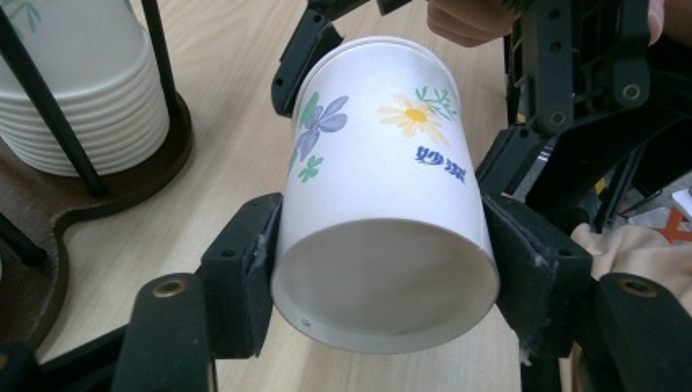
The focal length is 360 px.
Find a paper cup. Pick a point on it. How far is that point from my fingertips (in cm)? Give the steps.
Where the fingertips would meet: at (376, 219), depth ~ 11.4 cm
Paper cup: at (385, 281), depth ~ 7.7 cm
Forward = object depth - fingertip depth = 7.7 - 11.4 = -3.7 cm
Right of the fingertips ~ -0.1 cm
Down from the fingertips ~ 1.1 cm
Distance = sqrt(forward**2 + right**2 + down**2) = sqrt((-3.7)**2 + (-0.1)**2 + 1.1**2) = 3.9 cm
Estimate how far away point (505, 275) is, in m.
0.08
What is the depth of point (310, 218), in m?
0.07
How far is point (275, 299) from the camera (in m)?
0.08
